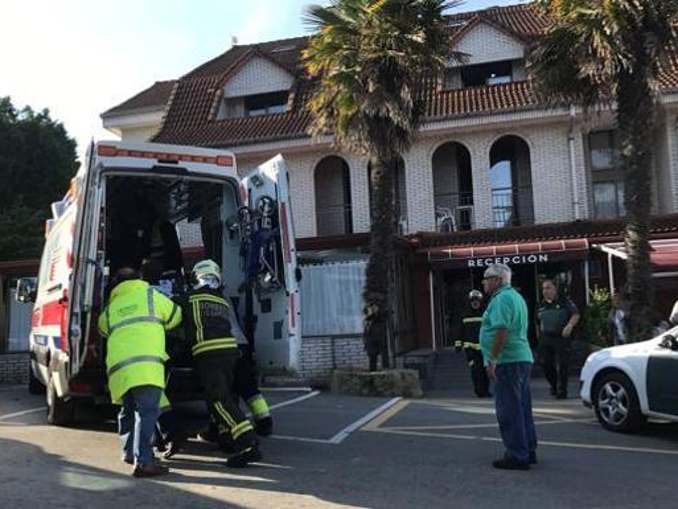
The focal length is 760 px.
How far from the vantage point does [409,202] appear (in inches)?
771

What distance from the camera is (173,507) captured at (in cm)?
519

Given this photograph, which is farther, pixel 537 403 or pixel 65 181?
pixel 65 181

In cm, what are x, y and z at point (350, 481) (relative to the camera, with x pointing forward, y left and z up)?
(598, -9, -178)

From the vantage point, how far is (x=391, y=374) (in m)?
11.9

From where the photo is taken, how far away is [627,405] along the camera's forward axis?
8118 millimetres

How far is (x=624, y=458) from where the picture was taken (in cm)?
700

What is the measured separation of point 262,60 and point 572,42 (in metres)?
11.5

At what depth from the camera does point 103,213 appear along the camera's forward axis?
6886mm

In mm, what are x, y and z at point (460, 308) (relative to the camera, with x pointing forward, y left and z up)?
(18868, -2994, -1335)

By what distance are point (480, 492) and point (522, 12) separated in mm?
20133

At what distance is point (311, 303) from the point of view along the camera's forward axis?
15.4 m

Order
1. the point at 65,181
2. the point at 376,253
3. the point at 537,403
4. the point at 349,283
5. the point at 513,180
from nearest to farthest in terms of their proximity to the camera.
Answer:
1. the point at 537,403
2. the point at 376,253
3. the point at 349,283
4. the point at 513,180
5. the point at 65,181

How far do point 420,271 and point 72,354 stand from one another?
12.0m

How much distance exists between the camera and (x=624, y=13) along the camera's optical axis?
11.2 metres

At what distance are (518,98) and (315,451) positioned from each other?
13.6 metres

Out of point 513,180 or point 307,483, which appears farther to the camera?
point 513,180

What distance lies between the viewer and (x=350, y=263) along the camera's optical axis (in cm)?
1530

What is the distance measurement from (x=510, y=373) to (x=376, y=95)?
299 inches

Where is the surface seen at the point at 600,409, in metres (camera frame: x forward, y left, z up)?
(8.44, -2.88, -1.70)

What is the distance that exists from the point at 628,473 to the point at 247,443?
10.4 feet

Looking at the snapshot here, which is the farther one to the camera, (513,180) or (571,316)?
(513,180)

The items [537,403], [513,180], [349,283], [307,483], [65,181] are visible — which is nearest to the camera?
[307,483]
